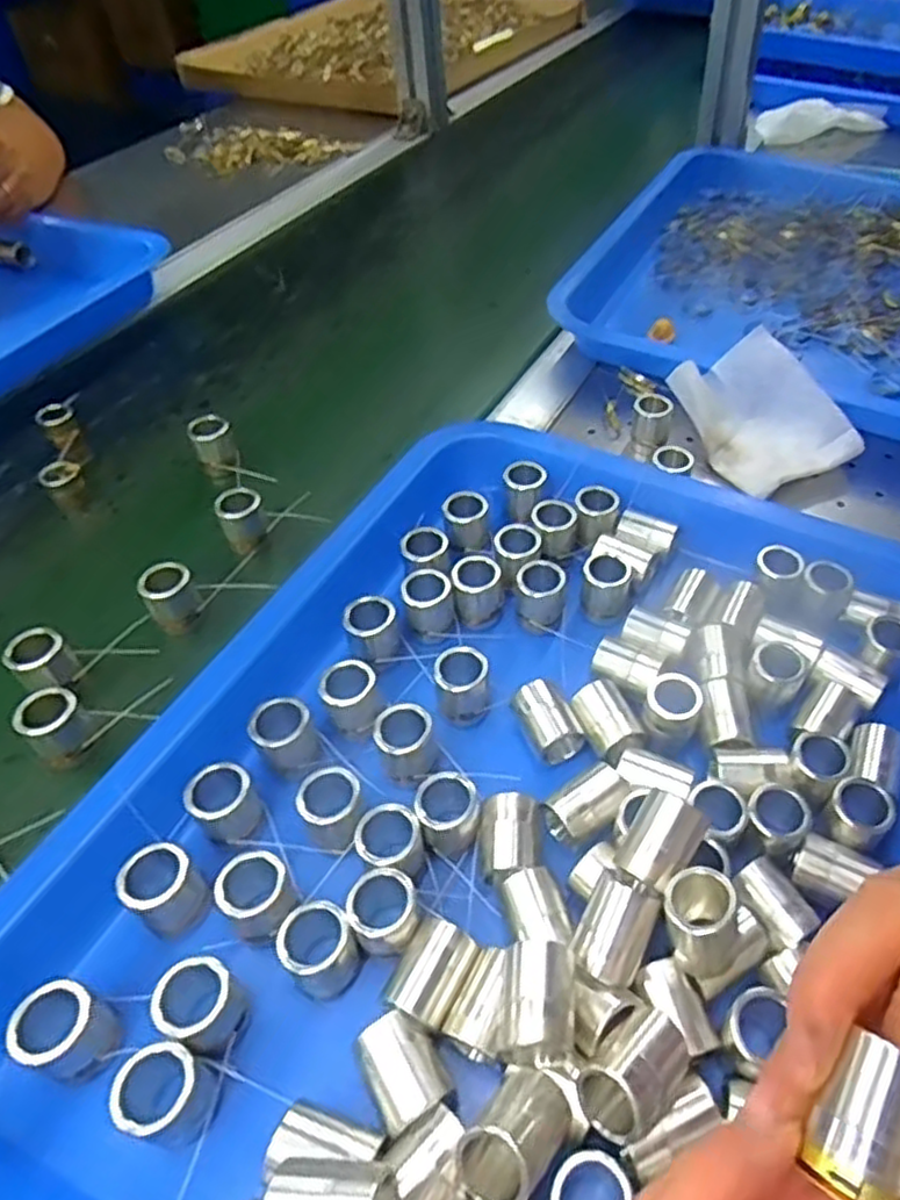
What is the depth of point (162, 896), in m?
0.269
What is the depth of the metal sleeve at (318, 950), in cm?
26.9
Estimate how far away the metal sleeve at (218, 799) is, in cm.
30.0
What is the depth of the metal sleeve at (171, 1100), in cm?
23.8
